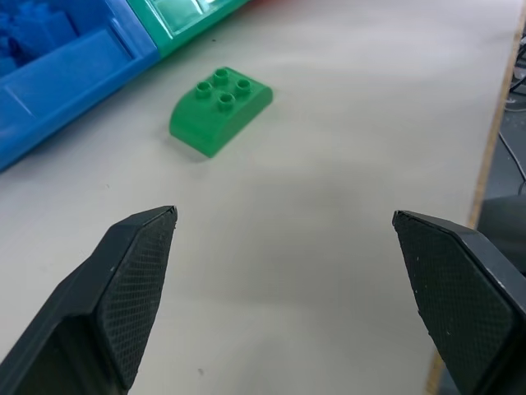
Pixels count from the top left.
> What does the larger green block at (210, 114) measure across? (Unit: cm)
3 cm
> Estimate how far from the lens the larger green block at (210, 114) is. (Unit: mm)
173 mm
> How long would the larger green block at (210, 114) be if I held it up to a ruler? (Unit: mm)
52 mm
